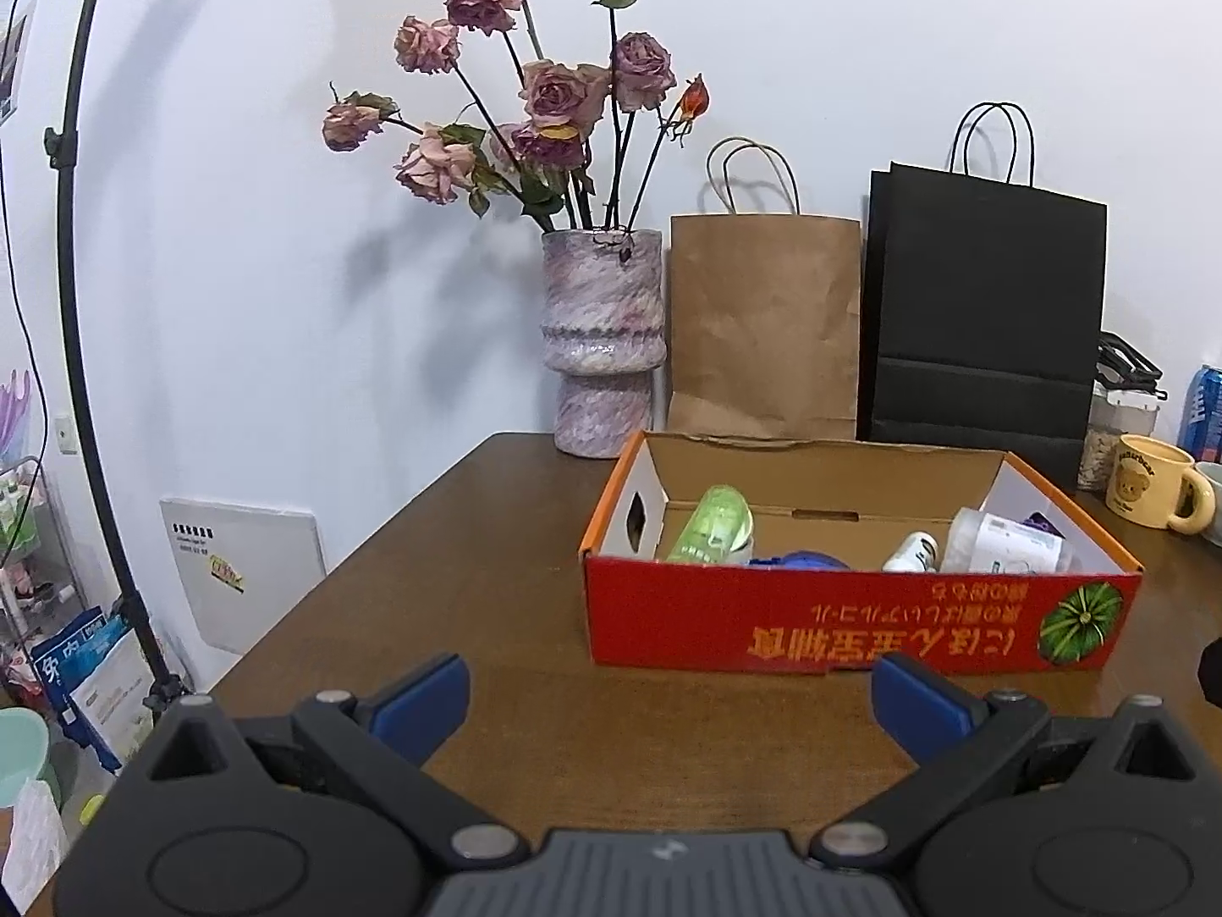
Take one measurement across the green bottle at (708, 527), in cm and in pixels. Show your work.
True size ~ 3.9 cm
Opposite edges: (690, 517), (741, 547)
Size in the image = sqrt((741 - 690)**2 + (547 - 517)**2) = 59 px
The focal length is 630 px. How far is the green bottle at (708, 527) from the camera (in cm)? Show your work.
Depth = focal length * true size / size in the image = 630 * 3.9 / 59 = 41.6 cm
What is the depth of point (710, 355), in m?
0.67
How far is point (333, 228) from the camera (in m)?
0.71
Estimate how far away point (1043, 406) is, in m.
0.58
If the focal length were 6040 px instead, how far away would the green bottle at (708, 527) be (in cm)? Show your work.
Depth = focal length * true size / size in the image = 6040 * 3.9 / 59 = 399.3 cm
